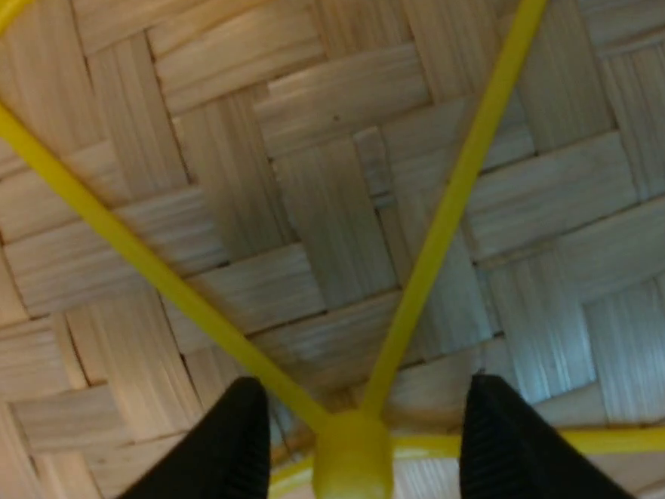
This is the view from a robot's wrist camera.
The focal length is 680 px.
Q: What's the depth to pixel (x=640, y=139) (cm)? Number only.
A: 11
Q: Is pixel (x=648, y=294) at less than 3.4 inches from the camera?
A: No.
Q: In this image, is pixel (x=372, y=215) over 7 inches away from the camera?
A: No.
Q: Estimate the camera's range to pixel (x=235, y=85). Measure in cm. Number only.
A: 12
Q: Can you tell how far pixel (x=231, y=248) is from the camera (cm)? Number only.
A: 12
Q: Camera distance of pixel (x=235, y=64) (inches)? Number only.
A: 5
